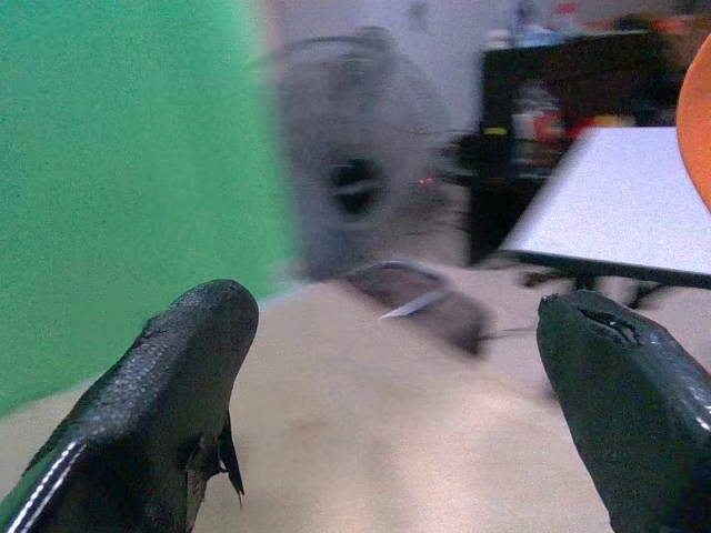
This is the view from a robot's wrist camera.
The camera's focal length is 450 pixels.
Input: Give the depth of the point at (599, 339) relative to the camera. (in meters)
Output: approximately 0.077 m
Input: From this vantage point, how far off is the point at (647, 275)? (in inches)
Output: approximately 17.1 in
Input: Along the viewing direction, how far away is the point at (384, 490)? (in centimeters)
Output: approximately 23.4 cm
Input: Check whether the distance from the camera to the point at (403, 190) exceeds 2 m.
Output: no
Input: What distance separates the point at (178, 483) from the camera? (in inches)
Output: approximately 2.6 in
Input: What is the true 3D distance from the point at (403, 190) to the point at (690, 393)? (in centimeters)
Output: approximately 84.3 cm
